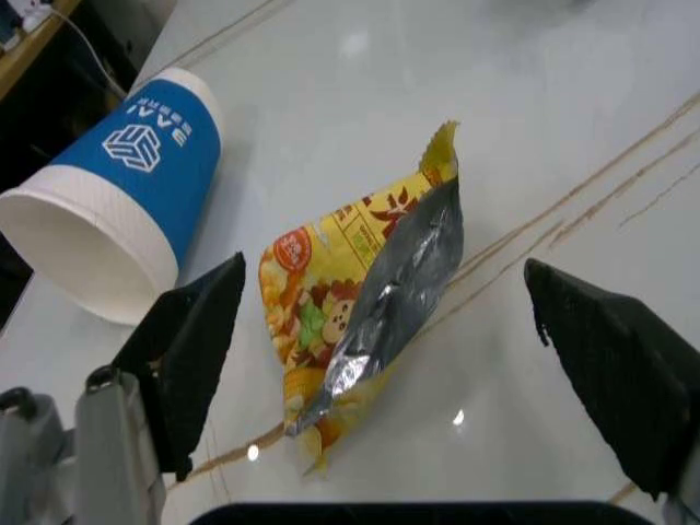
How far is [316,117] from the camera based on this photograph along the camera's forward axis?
0.837ft

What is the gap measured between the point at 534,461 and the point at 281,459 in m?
0.10

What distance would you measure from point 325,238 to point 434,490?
0.08 metres

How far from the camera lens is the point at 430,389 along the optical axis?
0.14 m

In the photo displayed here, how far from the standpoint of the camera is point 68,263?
0.687 feet

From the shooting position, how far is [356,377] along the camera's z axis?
0.373 feet

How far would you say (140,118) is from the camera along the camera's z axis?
20.5 centimetres

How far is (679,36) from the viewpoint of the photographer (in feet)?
0.57

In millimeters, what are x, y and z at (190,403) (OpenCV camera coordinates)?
(-39, 27, 87)

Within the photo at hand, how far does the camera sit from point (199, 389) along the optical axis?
91 millimetres

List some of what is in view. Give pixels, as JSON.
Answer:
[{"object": "yellow snack wrapper", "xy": [361, 293]}]

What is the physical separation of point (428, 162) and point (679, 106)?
117mm

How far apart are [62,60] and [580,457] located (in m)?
1.53

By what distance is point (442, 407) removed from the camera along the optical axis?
13.4cm

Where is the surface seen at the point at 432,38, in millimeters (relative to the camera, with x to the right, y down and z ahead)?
(59, -116, 248)

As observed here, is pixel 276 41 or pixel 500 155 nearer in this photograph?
pixel 500 155

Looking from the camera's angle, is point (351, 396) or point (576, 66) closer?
point (351, 396)

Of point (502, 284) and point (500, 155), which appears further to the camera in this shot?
point (500, 155)
